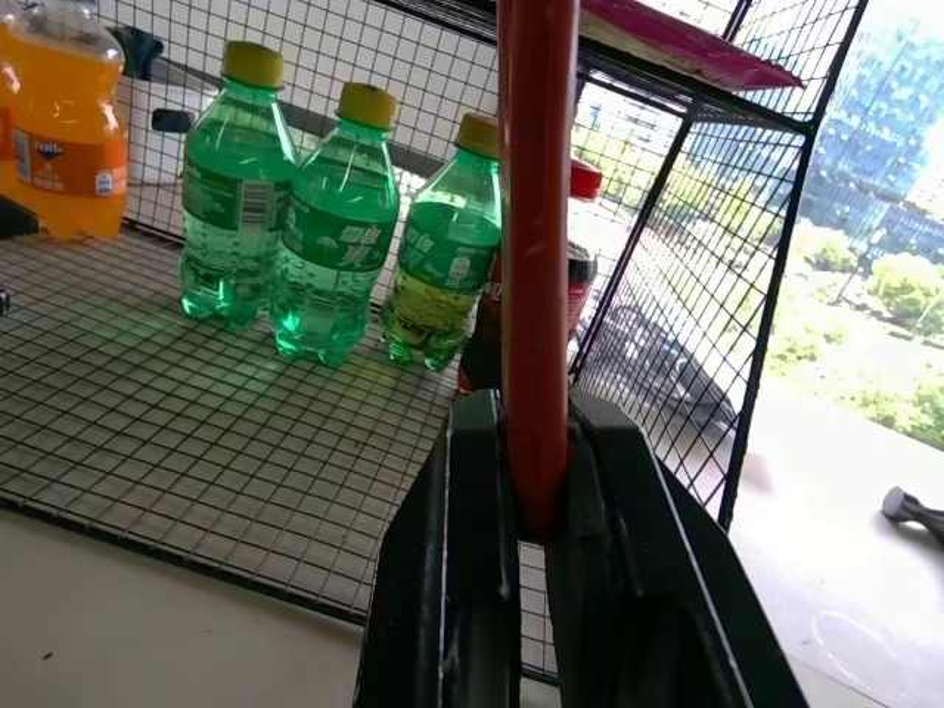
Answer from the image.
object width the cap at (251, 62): 0.020 m
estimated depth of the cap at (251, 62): 0.296 m
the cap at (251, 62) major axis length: 0.030 m
